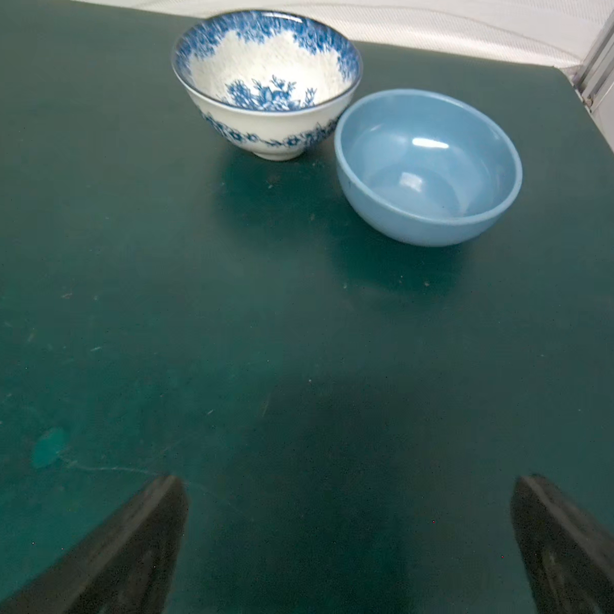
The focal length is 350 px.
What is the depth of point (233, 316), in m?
0.195
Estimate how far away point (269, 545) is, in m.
0.144
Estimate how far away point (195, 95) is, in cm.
20.5
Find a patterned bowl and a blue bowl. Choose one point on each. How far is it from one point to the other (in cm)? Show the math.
Patterned bowl: pixel (266, 80), depth ≈ 26.7 cm
Blue bowl: pixel (426, 165), depth ≈ 26.5 cm
Offset across the image ≈ 13.8 cm
Depth offset = 26.7 - 26.5 = 0.2 cm
Straight-line distance = sqrt(offset across the image^2 + depth offset^2) = sqrt(13.8^2 + 0.2^2) = 13.8 cm
